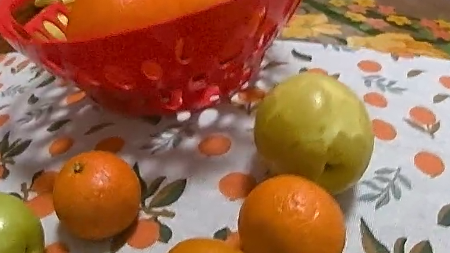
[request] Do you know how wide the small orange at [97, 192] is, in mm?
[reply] 44 millimeters or so.
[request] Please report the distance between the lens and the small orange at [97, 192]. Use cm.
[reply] Close to 16.8 centimeters.
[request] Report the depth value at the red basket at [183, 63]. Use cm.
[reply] It's 19.1 centimeters away.
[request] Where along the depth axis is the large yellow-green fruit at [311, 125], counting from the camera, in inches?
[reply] Around 5.9 inches.
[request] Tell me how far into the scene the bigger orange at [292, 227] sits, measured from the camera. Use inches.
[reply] About 5.2 inches.
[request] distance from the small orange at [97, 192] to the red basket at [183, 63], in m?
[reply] Somewhere around 0.082 meters.
